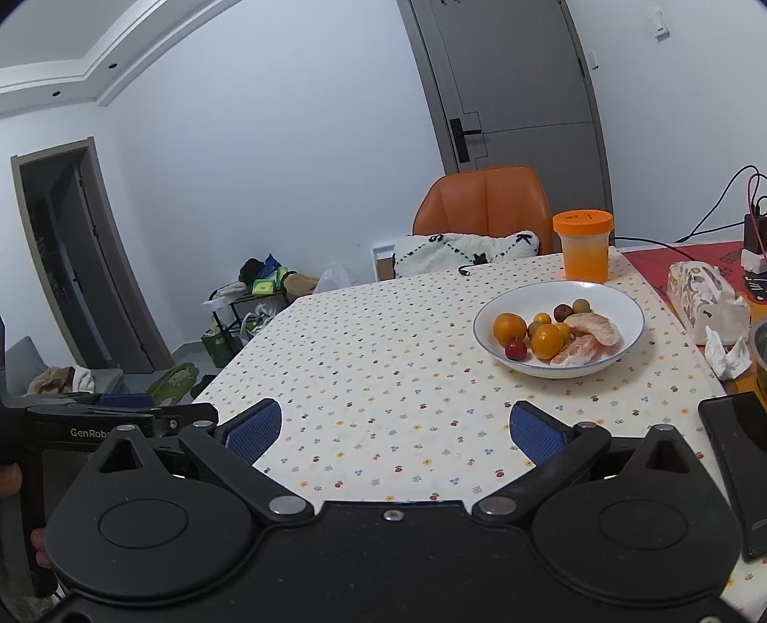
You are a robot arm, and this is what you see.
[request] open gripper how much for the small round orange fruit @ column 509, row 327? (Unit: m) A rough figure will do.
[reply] 0.04 meters.
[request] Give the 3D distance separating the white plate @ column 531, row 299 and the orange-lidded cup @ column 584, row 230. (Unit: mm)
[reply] 145 millimeters.
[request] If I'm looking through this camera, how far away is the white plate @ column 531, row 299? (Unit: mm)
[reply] 472 millimeters.
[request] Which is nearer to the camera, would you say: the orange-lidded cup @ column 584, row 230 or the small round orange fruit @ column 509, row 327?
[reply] The small round orange fruit.
